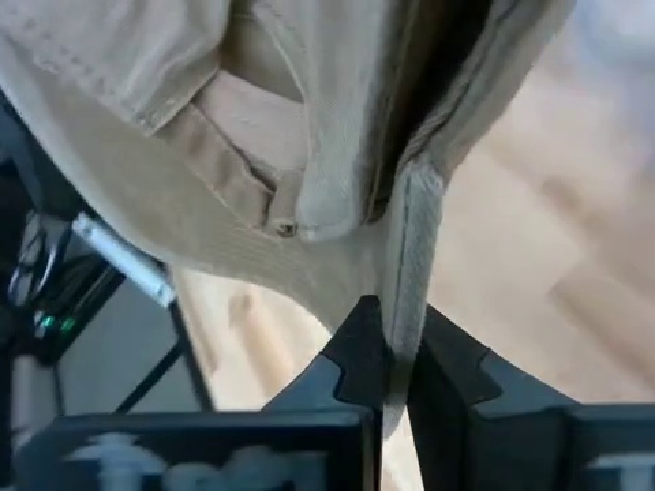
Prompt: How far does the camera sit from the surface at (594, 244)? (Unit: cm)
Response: 29.9 cm

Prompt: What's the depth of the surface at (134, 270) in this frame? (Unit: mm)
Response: 578 mm

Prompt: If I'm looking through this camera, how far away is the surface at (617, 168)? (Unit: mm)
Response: 303 mm

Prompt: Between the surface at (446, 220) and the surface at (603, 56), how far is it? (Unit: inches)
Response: 7.0 in

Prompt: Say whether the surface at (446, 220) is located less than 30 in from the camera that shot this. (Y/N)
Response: Y

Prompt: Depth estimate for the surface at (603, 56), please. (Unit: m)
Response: 0.334 m

